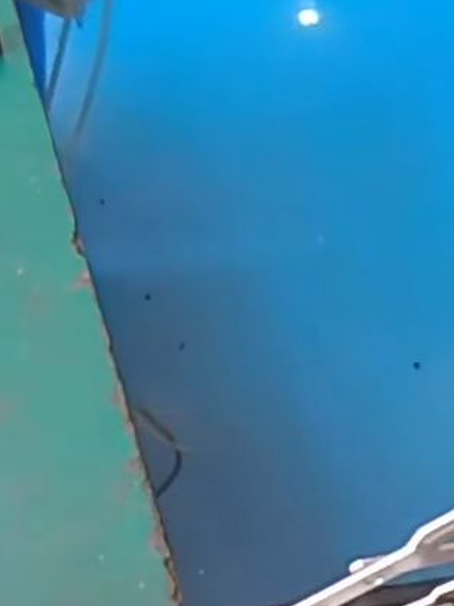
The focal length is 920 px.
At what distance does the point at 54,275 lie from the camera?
544 millimetres

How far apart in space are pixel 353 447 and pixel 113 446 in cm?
161.8

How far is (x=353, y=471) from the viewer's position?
2.033 m

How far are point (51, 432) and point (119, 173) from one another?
1335 mm

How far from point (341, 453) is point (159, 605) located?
1.640 metres

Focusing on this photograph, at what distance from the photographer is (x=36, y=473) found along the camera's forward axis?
46.2 centimetres

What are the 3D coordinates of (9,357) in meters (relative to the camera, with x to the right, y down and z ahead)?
(-0.122, 0.030, 0.507)

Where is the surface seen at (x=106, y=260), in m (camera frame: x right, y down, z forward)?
(-0.220, -0.077, 1.663)

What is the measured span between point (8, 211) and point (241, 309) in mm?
1361

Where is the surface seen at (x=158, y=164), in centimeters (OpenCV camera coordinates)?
(-14.1, -28.1, 186.6)

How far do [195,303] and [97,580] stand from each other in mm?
1429

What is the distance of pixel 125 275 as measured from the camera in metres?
1.674

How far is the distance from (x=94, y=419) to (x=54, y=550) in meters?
0.075

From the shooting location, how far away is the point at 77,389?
49.1cm

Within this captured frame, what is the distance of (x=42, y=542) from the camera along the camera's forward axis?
17.20 inches

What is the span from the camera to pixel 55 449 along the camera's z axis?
0.470 meters

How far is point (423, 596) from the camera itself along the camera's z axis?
0.402 meters

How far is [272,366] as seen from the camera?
198.6 cm
